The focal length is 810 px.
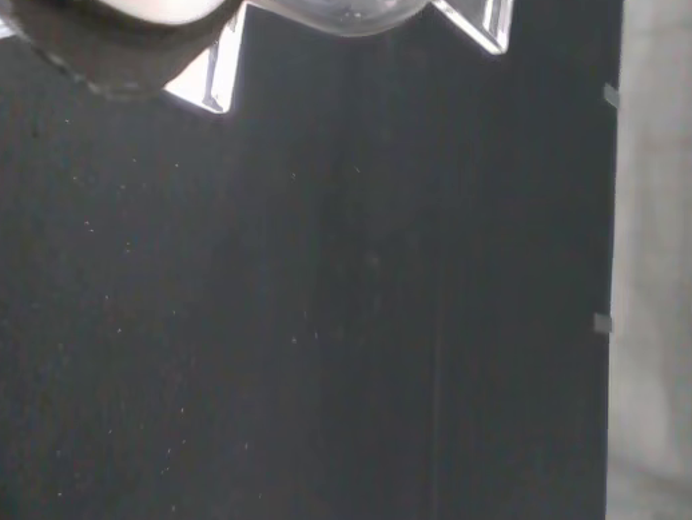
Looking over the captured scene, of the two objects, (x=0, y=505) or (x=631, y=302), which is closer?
(x=0, y=505)

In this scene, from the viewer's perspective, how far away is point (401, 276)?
570mm

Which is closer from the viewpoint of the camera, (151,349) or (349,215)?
(151,349)

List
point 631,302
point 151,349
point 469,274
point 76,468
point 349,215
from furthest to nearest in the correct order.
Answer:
point 631,302, point 469,274, point 349,215, point 151,349, point 76,468

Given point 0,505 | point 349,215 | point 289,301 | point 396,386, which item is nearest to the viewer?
point 0,505

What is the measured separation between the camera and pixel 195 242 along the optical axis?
1.399ft

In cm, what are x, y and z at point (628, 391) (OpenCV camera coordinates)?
(38.0, 17.6, 111.8)

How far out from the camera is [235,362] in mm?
447

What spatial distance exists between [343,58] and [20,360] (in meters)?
0.280

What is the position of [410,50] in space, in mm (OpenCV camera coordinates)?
(46, -151, 582)

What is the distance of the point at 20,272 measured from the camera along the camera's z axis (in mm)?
351

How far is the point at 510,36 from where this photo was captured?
2.298 ft

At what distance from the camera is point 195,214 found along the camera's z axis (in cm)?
42.6

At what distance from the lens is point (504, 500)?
2.218 feet

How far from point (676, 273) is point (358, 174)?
0.701 meters

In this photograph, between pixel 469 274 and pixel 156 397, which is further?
pixel 469 274

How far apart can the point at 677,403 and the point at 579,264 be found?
40.2 cm

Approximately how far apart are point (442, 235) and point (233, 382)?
0.753ft

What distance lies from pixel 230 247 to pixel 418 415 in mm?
214

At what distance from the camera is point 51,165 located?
362mm

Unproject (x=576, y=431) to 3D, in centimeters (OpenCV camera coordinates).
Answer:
(21.8, 16.2, 78.7)

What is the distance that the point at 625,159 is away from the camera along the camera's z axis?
1.103 metres

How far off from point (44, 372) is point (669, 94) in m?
0.955
